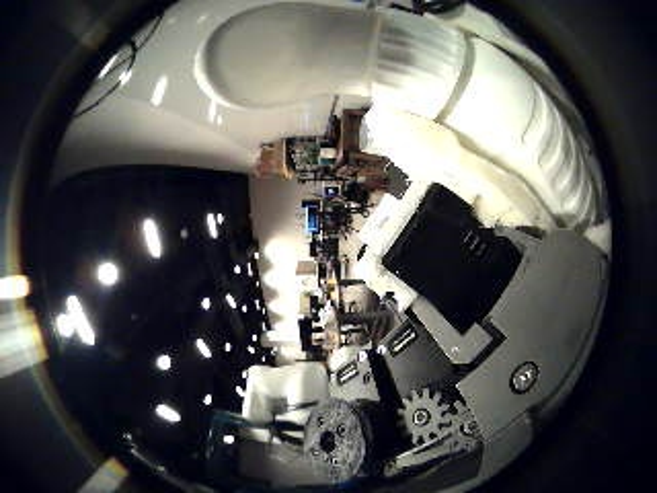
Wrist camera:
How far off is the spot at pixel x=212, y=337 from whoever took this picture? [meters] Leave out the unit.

3.325

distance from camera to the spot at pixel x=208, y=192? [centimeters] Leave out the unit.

367.3

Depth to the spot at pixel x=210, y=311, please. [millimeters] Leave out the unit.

3502

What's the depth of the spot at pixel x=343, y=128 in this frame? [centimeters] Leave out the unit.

104.4

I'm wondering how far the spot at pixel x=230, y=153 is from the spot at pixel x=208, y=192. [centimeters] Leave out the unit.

205.5

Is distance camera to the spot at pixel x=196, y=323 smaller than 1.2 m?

no

